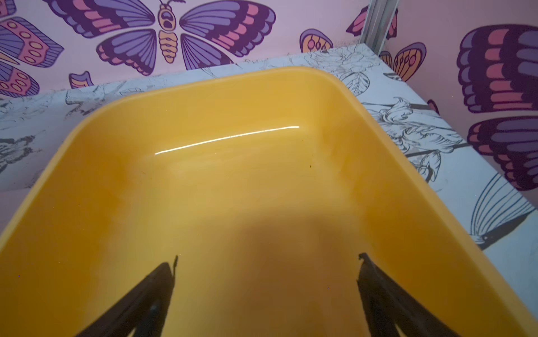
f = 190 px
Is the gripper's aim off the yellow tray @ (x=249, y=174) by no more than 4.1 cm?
yes

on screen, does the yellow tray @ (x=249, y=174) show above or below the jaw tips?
above

